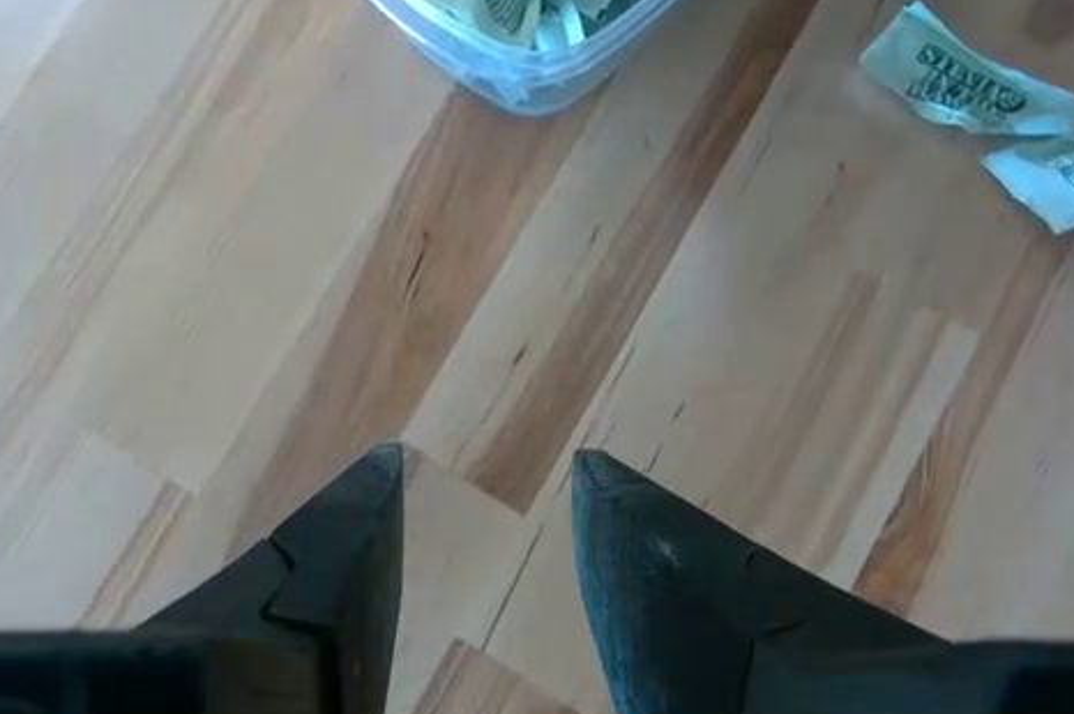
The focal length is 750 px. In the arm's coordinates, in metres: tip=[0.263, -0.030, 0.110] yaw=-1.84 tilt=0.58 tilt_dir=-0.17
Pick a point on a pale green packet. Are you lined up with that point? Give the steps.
Pale green packet: at (964, 90)
Spot straight below the gripper: (491, 513)
Error right in the picture ≈ 0.142 m
Error up in the picture ≈ 0.119 m
Picture right, in the arm's axes = (cos(yaw), sin(yaw)) = (cos(-1.84), sin(-1.84)) = (-0.266, -0.964)
Picture up, in the arm's axes = (-sin(yaw), cos(yaw)) = (0.964, -0.266)
Move = error right × picture right + error up × picture up = 0.142 × (-0.266, -0.964) + 0.119 × (0.964, -0.266) = (0.077, -0.169) m
New position = tip + move = (0.263, -0.030) + (0.077, -0.169) = (0.340, -0.199) m
Distance to move = √(0.077² + (-0.169)²) = 0.186 m
Lined up (within 0.02 m)? 0.186 ≥ 0.02, so no
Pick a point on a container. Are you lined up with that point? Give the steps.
Container: at (533, 84)
Spot straight below the gripper: (491, 513)
Error right in the picture ≈ 0.014 m
Error up in the picture ≈ 0.109 m
Picture right, in the arm's axes = (cos(yaw), sin(yaw)) = (cos(-1.84), sin(-1.84)) = (-0.266, -0.964)
Picture up, in the arm's axes = (-sin(yaw), cos(yaw)) = (0.964, -0.266)
Move = error right × picture right + error up × picture up = 0.014 × (-0.266, -0.964) + 0.109 × (0.964, -0.266) = (0.101, -0.042) m
New position = tip + move = (0.263, -0.030) + (0.101, -0.042) = (0.364, -0.072) m
Distance to move = √(0.101² + (-0.042)²) = 0.109 m
Lined up (within 0.02 m)? 0.109 ≥ 0.02, so no
